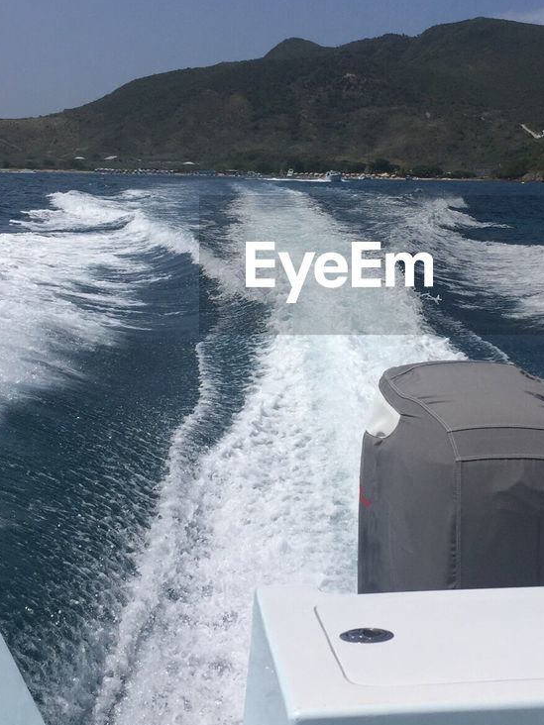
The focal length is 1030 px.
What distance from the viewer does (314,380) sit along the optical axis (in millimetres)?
5197

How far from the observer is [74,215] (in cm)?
1405

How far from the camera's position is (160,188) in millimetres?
19650

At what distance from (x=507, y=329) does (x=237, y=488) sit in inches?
131

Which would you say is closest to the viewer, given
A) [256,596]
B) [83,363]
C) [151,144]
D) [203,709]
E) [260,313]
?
[256,596]

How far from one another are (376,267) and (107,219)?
5.71 m

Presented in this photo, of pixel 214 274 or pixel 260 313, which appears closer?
pixel 260 313

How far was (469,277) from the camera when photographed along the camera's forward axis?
29.0ft

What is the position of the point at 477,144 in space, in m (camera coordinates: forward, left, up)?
(40.36, -8.22, 8.75)

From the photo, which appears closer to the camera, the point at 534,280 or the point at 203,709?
the point at 203,709

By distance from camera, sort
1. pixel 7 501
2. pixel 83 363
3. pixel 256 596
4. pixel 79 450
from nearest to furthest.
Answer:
pixel 256 596
pixel 7 501
pixel 79 450
pixel 83 363

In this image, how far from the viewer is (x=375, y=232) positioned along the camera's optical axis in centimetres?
1014

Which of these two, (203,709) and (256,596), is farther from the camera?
(203,709)

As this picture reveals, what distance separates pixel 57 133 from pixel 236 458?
48234 mm

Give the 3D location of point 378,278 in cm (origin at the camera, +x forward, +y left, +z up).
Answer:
(786, -81, 64)

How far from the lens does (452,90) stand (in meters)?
55.0

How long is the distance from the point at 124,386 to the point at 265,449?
0.92 meters

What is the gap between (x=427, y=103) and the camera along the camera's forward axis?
50460 mm

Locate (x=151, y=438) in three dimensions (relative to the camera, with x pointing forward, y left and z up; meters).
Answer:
(4.19, 0.48, -0.30)

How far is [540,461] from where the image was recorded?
1821 millimetres

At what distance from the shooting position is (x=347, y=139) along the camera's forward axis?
1821 inches

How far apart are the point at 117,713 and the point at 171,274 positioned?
6.26 m

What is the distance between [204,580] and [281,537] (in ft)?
1.47
